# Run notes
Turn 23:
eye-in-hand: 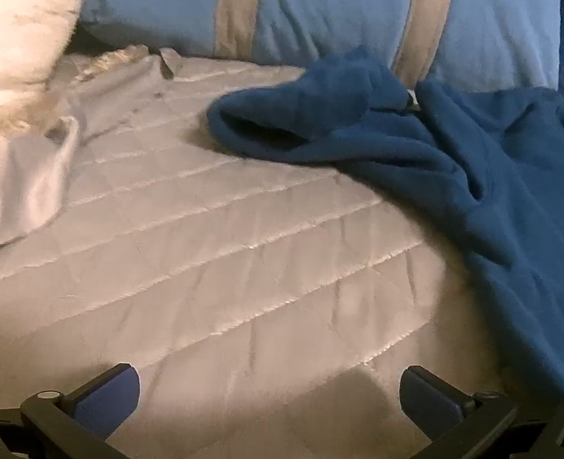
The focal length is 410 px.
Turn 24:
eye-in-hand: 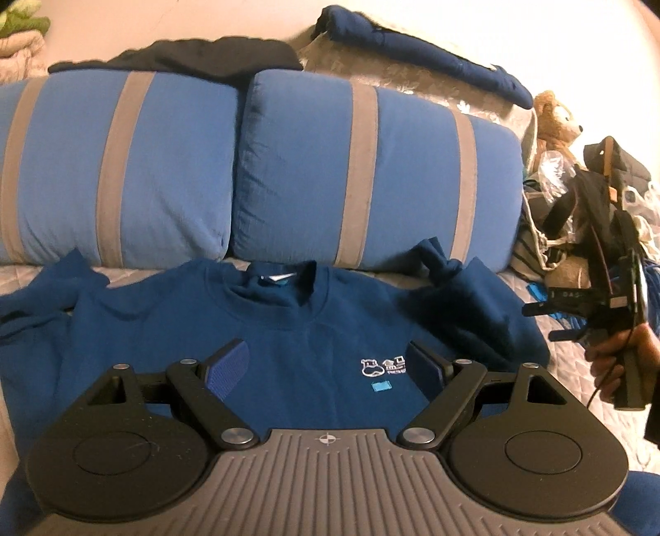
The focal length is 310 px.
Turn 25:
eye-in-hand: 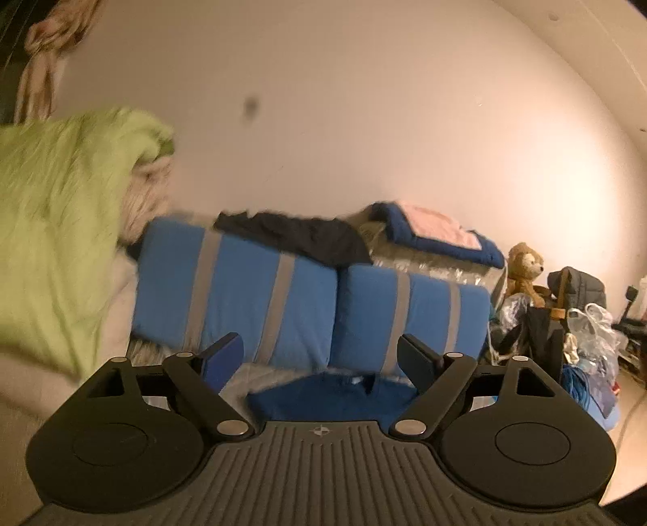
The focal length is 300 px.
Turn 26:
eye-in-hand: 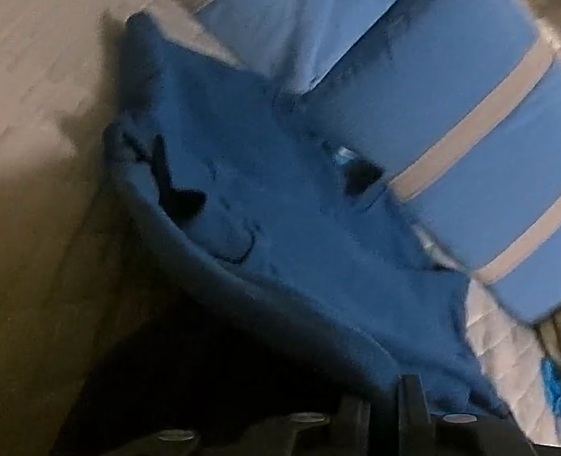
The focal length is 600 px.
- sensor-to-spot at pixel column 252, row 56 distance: 72.6 cm
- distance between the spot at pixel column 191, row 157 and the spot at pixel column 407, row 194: 44.8 cm
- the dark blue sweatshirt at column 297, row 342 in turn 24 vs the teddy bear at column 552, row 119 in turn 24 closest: the dark blue sweatshirt
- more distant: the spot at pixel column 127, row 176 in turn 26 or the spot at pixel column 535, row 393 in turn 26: the spot at pixel column 535, row 393 in turn 26
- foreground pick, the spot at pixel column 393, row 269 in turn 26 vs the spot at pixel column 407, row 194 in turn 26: the spot at pixel column 393, row 269 in turn 26
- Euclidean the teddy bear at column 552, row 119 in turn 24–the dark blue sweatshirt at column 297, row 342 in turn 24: 103.5 cm
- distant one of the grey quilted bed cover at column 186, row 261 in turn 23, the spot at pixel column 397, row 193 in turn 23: the spot at pixel column 397, row 193 in turn 23
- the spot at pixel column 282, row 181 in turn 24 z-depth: 44.4 cm
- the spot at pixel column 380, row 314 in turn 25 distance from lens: 83.0 cm
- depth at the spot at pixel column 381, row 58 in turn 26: 75.6 cm
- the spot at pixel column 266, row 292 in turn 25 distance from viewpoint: 72.9 cm
